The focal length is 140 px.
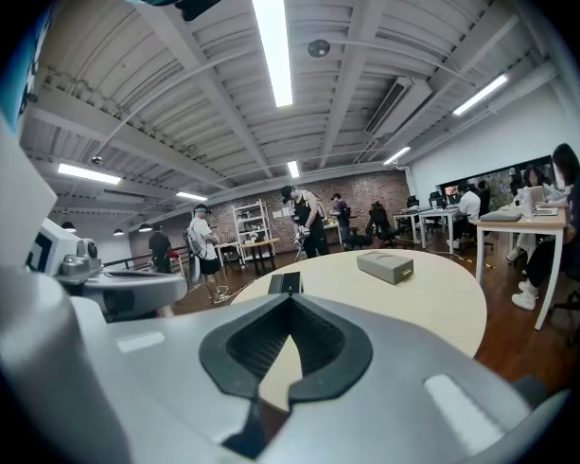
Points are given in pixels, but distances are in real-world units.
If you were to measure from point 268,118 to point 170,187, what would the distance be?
4.022 metres

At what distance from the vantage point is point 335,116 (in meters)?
1.940

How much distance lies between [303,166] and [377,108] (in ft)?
8.998

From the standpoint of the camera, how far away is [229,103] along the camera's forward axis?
1.396 metres

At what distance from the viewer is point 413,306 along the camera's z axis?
11.78 inches

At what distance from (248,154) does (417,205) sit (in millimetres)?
4949

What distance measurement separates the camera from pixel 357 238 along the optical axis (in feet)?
8.438

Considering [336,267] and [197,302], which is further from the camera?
[197,302]

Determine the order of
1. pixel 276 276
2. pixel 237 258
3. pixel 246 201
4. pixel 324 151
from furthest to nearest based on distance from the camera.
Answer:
pixel 246 201 → pixel 237 258 → pixel 324 151 → pixel 276 276

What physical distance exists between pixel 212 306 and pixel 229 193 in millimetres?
3861

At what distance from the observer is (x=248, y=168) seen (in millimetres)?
4013

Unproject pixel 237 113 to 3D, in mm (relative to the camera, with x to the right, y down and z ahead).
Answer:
(-806, -1795, 1704)

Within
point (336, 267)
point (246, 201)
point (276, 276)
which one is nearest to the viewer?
point (276, 276)

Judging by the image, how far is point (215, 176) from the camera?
3.706m

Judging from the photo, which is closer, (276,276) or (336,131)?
(276,276)

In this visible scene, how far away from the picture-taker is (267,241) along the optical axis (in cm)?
309.5

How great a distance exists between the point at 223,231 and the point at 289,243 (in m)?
2.460

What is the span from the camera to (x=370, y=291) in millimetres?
452

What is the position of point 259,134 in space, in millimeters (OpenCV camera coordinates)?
(-634, -1988, 2543)

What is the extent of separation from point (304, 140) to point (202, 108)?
2291mm

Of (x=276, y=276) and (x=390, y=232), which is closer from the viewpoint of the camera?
(x=276, y=276)

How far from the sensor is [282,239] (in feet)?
16.321

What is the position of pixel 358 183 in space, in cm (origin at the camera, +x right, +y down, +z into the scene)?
(239.3, -169.9, 454.3)
